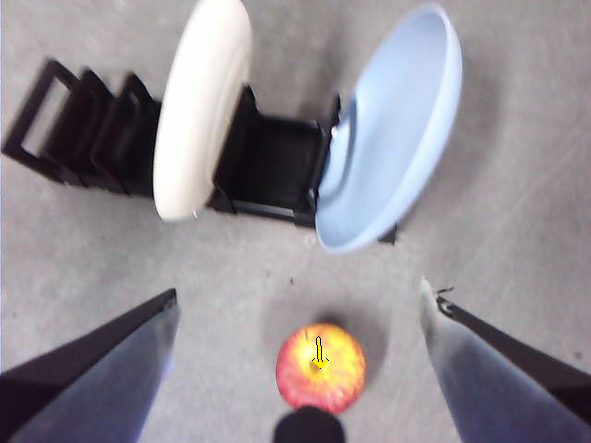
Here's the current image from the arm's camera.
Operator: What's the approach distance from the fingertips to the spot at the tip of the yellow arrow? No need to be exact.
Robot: 5 inches.
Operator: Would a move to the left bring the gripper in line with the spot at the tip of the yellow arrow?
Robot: No.
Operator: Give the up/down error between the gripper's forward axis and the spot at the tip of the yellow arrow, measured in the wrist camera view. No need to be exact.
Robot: 6 inches down.
